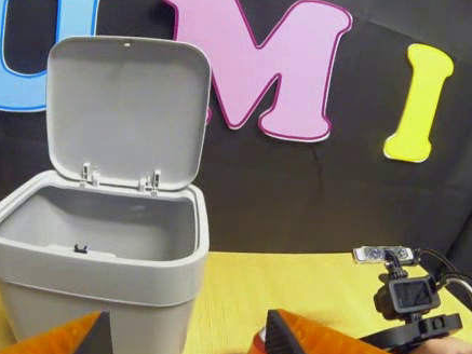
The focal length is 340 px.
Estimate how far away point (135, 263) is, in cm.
24.7
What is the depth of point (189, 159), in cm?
43.0
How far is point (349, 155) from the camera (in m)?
0.697
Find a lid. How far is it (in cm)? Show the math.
Pixel: (126, 82)
Edge pixels: (47, 103), (206, 119)
Apparent span = √((206 - 47)² + (119 - 103)²) = 160 px
Actual span ≈ 19.4 cm
Distance = focal length · actual span / apparent span = 340 · 19.4 / 160 = 41.2 cm
